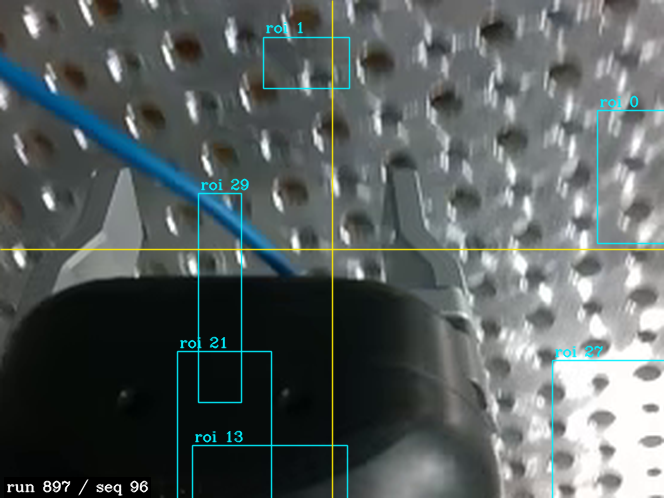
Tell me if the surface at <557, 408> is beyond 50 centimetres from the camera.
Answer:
no
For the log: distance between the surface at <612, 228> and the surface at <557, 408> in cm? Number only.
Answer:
6.2
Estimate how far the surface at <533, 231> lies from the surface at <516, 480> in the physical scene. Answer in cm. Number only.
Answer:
9.1
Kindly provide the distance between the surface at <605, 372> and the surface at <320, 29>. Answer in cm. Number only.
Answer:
13.2
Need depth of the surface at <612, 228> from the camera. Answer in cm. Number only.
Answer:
19.7
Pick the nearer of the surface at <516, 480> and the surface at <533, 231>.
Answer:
surface at <533, 231>
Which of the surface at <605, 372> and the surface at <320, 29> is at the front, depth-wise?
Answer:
surface at <320, 29>
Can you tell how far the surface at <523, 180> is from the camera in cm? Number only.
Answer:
18.8
